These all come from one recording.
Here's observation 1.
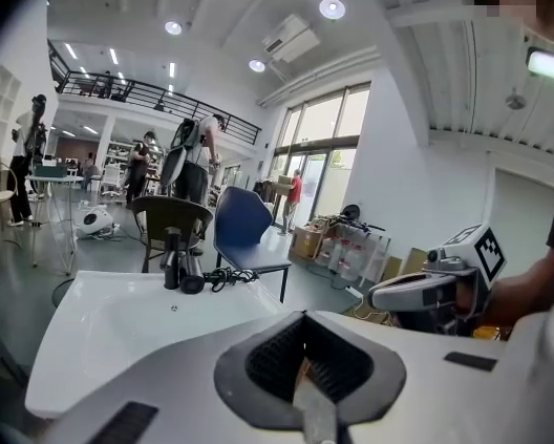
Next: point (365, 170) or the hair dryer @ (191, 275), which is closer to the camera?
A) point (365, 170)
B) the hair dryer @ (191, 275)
B
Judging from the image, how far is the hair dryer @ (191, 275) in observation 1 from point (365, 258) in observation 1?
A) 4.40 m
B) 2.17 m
B
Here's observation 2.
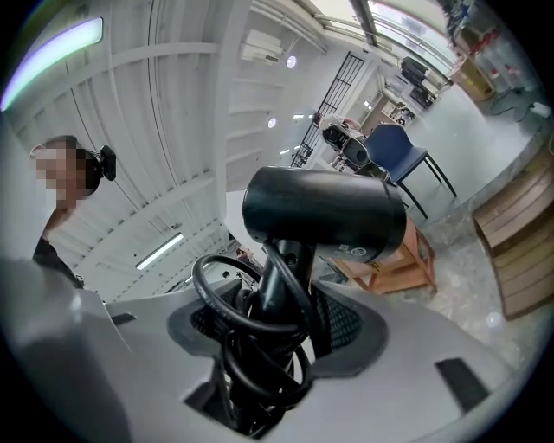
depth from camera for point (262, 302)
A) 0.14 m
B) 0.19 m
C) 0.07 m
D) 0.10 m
D
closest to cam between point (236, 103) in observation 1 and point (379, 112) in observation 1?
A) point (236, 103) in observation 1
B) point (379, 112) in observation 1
B
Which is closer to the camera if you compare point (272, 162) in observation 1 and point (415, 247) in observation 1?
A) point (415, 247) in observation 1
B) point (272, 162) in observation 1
A
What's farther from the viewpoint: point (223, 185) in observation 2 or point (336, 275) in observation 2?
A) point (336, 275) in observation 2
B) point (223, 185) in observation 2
B
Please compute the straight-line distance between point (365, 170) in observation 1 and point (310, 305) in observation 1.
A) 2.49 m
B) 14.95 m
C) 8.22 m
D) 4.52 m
A
